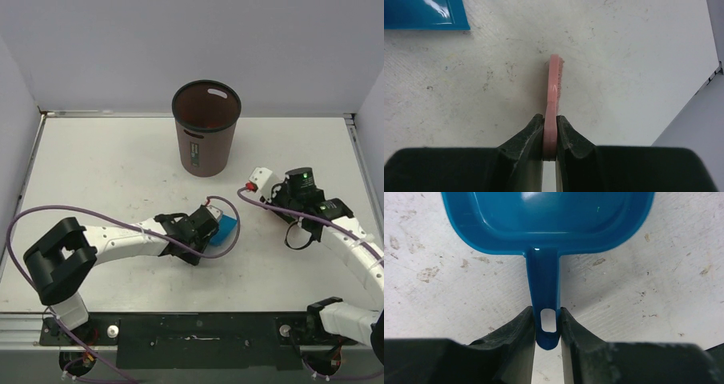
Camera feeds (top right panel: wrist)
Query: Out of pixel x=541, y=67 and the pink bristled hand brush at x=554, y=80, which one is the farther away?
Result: Pixel x=541, y=67, by depth.
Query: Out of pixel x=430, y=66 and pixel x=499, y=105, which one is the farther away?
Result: Pixel x=499, y=105, by depth.
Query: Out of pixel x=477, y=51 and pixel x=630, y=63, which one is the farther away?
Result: Pixel x=630, y=63, by depth.
